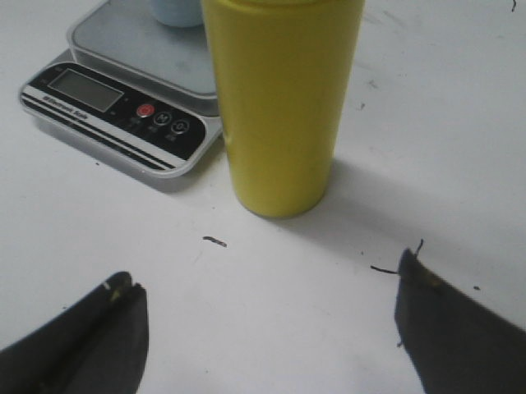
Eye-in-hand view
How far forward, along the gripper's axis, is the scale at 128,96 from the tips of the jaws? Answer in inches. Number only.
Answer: 7
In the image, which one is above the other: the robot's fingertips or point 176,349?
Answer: the robot's fingertips
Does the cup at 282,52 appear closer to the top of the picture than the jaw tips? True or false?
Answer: true
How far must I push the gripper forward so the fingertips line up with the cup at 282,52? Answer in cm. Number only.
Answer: 6
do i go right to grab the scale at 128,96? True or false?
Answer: false
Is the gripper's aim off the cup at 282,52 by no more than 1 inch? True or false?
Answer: false
